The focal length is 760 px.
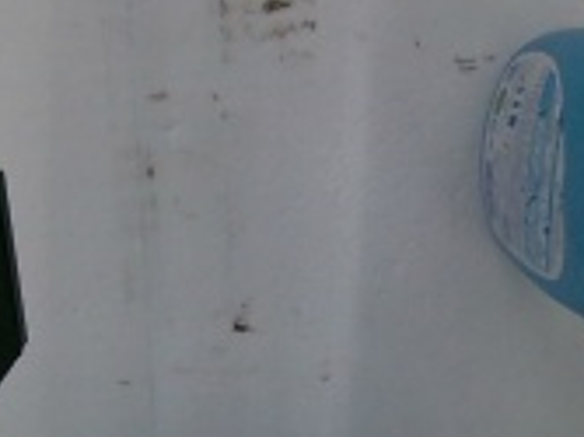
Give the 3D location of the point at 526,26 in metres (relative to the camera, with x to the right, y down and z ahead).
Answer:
(0.094, -0.077, 0.299)

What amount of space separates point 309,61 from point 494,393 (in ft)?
0.532

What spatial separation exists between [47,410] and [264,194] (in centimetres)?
13.8

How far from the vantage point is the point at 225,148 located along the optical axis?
31.5 cm

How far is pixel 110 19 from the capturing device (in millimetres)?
308

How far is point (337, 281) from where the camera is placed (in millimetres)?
323

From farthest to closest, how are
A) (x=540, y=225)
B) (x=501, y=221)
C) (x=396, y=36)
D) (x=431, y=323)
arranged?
(x=431, y=323) → (x=396, y=36) → (x=501, y=221) → (x=540, y=225)

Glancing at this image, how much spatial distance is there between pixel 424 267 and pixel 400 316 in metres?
0.024

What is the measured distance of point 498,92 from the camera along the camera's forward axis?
0.289 m

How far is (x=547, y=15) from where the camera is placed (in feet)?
0.975

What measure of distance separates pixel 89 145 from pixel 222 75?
6.3cm

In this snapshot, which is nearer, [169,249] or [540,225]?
[540,225]

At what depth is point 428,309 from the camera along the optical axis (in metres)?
0.323

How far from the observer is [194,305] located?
0.329 m

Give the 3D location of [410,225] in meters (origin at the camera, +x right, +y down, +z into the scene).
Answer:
(0.050, 0.003, 0.317)

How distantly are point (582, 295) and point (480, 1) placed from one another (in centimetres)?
15.6

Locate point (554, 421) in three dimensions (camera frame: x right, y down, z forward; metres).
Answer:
(0.114, 0.087, 0.329)

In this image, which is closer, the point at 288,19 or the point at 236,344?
the point at 288,19

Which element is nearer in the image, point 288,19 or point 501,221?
point 501,221

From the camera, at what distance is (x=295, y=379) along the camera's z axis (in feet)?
1.091

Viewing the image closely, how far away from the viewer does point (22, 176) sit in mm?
323

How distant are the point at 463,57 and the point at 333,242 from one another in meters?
0.093

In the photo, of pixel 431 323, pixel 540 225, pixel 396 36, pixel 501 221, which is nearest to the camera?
pixel 540 225
